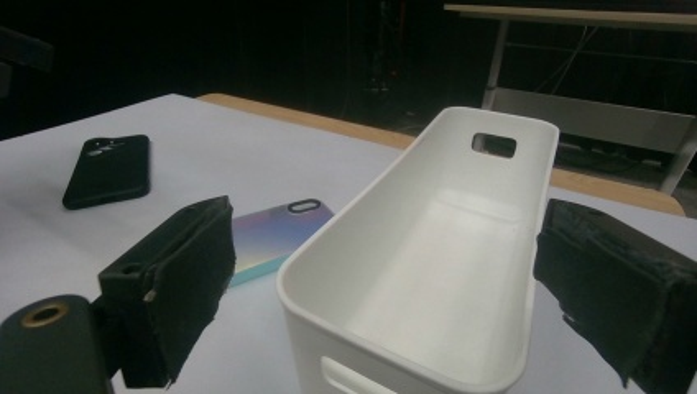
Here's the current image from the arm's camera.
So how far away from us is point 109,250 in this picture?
The depth is 303mm.
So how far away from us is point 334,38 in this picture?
The depth is 1473mm.
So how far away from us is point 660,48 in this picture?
The depth is 1421mm.
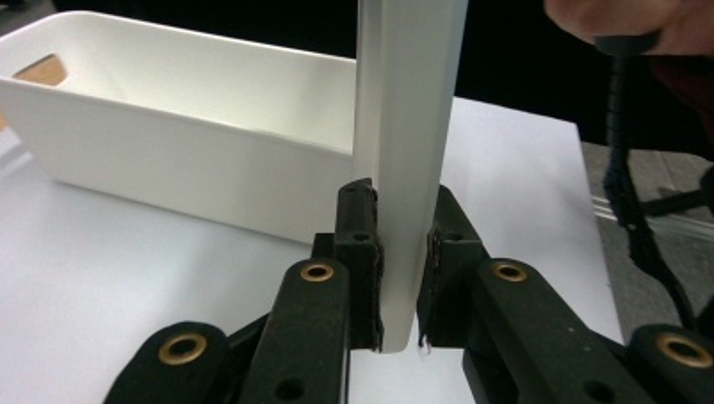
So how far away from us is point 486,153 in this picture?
The depth is 358mm.
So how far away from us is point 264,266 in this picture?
The depth is 254mm.
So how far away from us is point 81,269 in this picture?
The depth is 241mm.
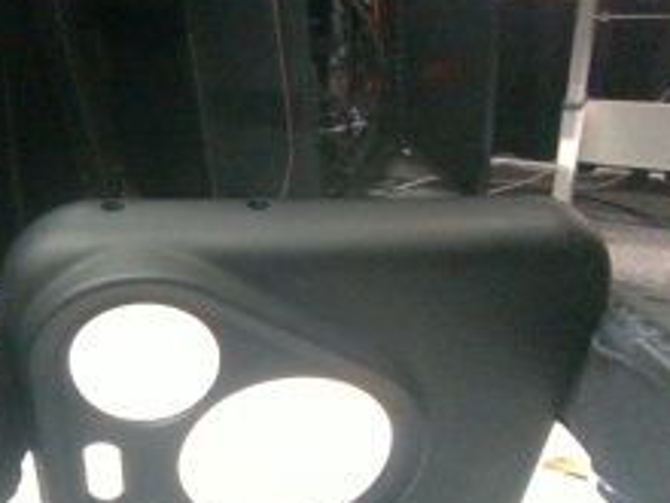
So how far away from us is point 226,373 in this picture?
The depth is 80mm.
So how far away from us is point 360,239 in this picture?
The depth is 80mm.
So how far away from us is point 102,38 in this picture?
The depth is 1440mm.
